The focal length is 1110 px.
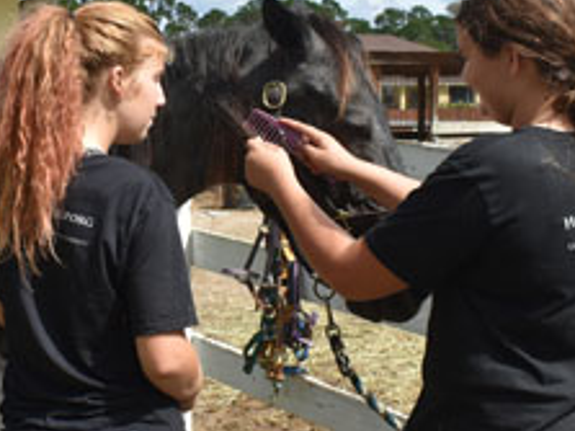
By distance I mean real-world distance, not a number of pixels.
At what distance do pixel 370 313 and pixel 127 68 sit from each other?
3.49 ft

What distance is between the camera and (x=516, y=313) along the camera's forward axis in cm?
200

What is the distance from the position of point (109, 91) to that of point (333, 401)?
8.22ft

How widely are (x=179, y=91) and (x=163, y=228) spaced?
4.49ft

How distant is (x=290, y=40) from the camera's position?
305 cm

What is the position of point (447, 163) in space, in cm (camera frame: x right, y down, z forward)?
(27, -9, 198)

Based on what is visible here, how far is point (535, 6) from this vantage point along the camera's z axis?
2.06 metres

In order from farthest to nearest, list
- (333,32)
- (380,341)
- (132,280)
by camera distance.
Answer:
(380,341), (333,32), (132,280)

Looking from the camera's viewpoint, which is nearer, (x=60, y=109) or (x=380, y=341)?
(x=60, y=109)

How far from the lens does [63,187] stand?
1892mm

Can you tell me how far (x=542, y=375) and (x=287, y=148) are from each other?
1.00 metres

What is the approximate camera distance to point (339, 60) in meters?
3.05

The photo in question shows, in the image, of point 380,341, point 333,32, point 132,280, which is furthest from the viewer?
point 380,341

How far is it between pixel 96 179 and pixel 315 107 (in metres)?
1.22

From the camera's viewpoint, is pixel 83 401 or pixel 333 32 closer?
pixel 83 401

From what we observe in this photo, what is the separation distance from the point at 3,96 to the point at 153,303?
0.48 m

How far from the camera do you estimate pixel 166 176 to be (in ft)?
10.8

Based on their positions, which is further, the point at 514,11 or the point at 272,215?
the point at 272,215

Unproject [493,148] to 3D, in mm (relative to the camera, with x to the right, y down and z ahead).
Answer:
(348, -116, 1969)

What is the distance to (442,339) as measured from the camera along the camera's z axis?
2.09 metres

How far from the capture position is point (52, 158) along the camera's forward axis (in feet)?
6.21

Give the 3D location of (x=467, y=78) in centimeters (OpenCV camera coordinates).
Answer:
(35, -27, 224)

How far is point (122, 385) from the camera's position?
1953mm
